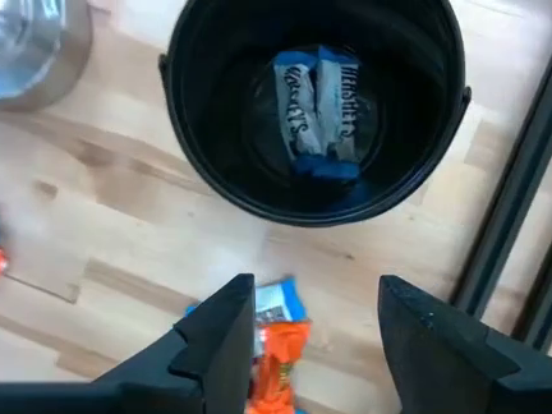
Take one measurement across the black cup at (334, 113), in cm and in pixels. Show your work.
Physical size ≈ 14.4 cm
Edge pixels: (170, 113), (463, 113)
Apparent size = 463 - 170 = 293 px
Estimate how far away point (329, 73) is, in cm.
29.3
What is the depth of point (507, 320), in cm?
32.1
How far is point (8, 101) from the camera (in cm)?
30.6
